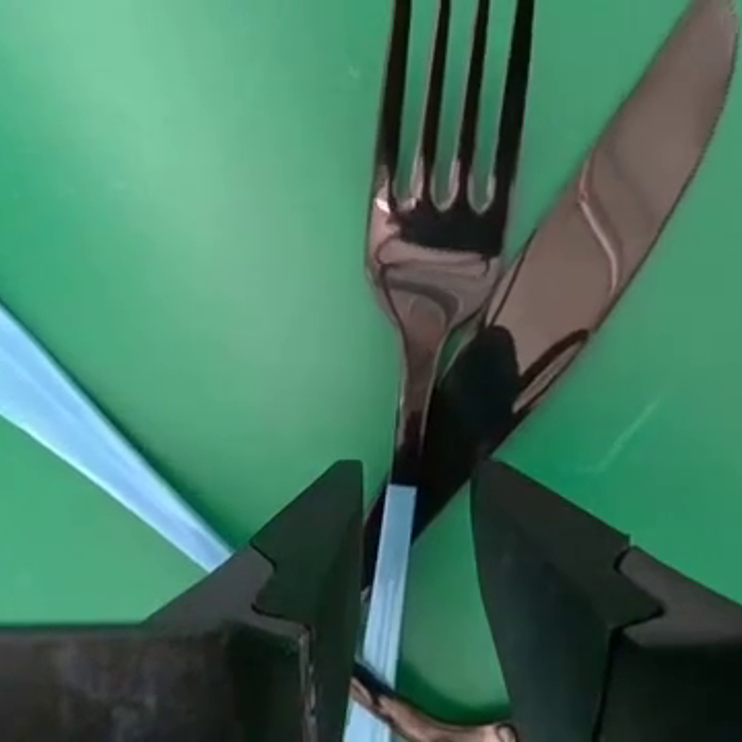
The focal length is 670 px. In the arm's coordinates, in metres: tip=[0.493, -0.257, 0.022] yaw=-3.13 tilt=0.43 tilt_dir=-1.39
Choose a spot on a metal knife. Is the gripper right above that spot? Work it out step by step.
Metal knife: at (588, 229)
Going straight down, the gripper lands at: (427, 489)
Offset right in the picture: about 0.029 m
Offset up in the picture: about 0.045 m
Picture right, in the arm's axes = (cos(yaw), sin(yaw)) = (cos(-3.13), sin(-3.13)) = (-1.000, -0.012)
Picture up, in the arm's axes = (-sin(yaw), cos(yaw)) = (0.012, -1.000)
Move = offset right * picture right + offset up * picture up = 0.029 * (-1.000, -0.012) + 0.045 * (0.012, -1.000) = (-0.028, -0.045) m
Goal = tip + move = (0.493, -0.257) + (-0.028, -0.045) = (0.465, -0.302) m
Distance to move = sqrt((-0.028)^2 + (-0.045)^2) = 0.053 m
Lined up (within 0.02 m)? 0.053 >= 0.02, so no
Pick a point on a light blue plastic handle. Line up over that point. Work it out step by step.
Light blue plastic handle: at (390, 574)
Going straight down, the gripper lands at: (427, 489)
Offset right in the picture: about -0.006 m
Offset up in the picture: about -0.014 m
Picture right, in the arm's axes = (cos(yaw), sin(yaw)) = (cos(-3.13), sin(-3.13)) = (-1.000, -0.012)
Picture up, in the arm's axes = (-sin(yaw), cos(yaw)) = (0.012, -1.000)
Move = offset right * picture right + offset up * picture up = -0.006 * (-1.000, -0.012) + (-0.014) * (0.012, -1.000) = (0.006, 0.014) m
Goal = tip + move = (0.493, -0.257) + (0.006, 0.014) = (0.499, -0.243) m
Distance to move = sqrt(0.006^2 + 0.014^2) = 0.015 m
Lined up already (within 0.02 m)? 0.015 < 0.02, so yes
